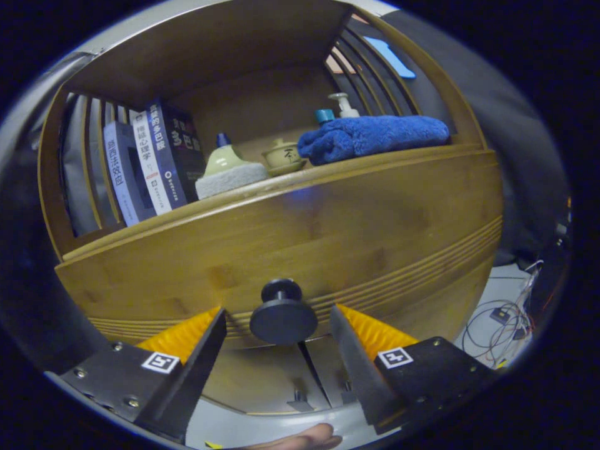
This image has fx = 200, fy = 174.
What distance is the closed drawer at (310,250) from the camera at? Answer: 134 millimetres
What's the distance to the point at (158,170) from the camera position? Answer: 296 millimetres
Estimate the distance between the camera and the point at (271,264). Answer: 133 millimetres
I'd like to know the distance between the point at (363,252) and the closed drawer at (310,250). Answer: 39 millimetres
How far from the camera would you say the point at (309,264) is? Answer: 137 millimetres
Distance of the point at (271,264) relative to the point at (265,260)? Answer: 5 millimetres
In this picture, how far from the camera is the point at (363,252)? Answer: 140 millimetres
